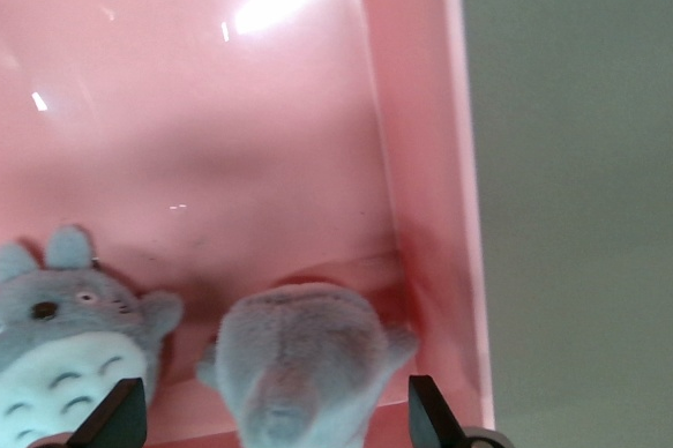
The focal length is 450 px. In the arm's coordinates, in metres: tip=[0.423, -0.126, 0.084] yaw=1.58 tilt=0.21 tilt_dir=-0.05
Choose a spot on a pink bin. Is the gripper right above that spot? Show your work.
Pink bin: at (246, 113)
Going straight down, the gripper lands at: (281, 331)
Error right in the image ~ -0.016 m
Error up in the image ~ 0.089 m
Image right, in the arm's axes = (cos(yaw), sin(yaw)) = (cos(1.58), sin(1.58)) = (-0.009, 1.000)
Image up, in the arm's axes = (-sin(yaw), cos(yaw)) = (-1.000, -0.009)
Move = error right * image right + error up * image up = -0.016 * (-0.009, 1.000) + 0.089 * (-1.000, -0.009) = (-0.089, -0.017) m
New position = tip + move = (0.423, -0.126) + (-0.089, -0.017) = (0.334, -0.143) m
Distance to move = sqrt((-0.089)**2 + (-0.017)**2) = 0.091 m
Lined up (within 0.02 m)? 0.091 >= 0.02, so no
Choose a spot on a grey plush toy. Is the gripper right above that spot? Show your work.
Grey plush toy: at (53, 335)
Going straight down, the gripper lands at: (281, 331)
Error right in the image ~ -0.098 m
Error up in the image ~ 0.002 m
Image right, in the arm's axes = (cos(yaw), sin(yaw)) = (cos(1.58), sin(1.58)) = (-0.009, 1.000)
Image up, in the arm's axes = (-sin(yaw), cos(yaw)) = (-1.000, -0.009)
Move = error right * image right + error up * image up = -0.098 * (-0.009, 1.000) + 0.002 * (-1.000, -0.009) = (-0.001, -0.098) m
New position = tip + move = (0.423, -0.126) + (-0.001, -0.098) = (0.422, -0.224) m
Distance to move = sqrt((-0.001)**2 + (-0.098)**2) = 0.098 m
Lined up (within 0.02 m)? 0.098 >= 0.02, so no
